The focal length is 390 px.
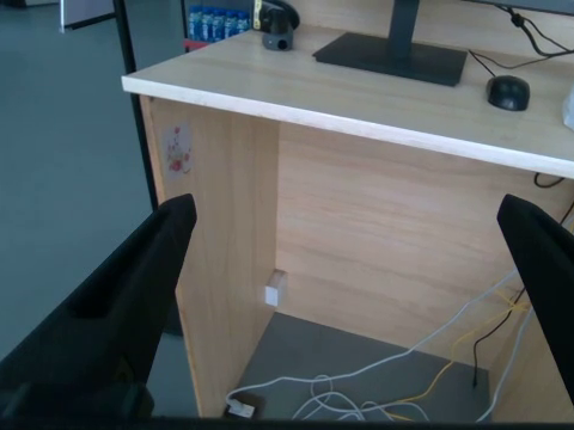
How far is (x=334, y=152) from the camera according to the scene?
97.4cm

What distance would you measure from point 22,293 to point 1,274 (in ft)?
0.482

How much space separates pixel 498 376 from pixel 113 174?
186.0 centimetres

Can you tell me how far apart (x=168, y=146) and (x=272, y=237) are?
0.590 meters

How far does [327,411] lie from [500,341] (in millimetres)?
543

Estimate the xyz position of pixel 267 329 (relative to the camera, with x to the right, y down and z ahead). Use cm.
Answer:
(-6.6, 38.4, 132.2)

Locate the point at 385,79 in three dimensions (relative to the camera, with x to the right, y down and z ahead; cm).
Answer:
(14.4, -19.8, 56.9)

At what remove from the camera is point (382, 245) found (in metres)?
1.085

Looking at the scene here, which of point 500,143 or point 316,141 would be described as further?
point 316,141

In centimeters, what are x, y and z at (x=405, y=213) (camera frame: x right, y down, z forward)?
(30.8, -0.3, 100.4)

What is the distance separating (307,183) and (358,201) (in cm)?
14.1

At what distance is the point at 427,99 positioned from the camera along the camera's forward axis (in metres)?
0.505

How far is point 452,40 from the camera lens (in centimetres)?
76.9

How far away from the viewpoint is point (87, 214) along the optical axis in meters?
1.810

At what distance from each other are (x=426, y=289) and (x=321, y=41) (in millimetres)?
751

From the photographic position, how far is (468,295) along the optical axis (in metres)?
1.080

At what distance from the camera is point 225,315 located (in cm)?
96.9

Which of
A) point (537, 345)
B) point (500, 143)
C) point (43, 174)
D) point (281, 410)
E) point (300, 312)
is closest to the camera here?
point (500, 143)

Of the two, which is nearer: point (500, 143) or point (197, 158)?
point (500, 143)

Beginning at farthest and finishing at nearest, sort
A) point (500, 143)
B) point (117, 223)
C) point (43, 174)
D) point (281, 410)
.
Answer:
point (43, 174) → point (117, 223) → point (281, 410) → point (500, 143)

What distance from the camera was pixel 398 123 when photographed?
43.1cm

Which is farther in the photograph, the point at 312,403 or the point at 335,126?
the point at 312,403

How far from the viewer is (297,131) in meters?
0.978
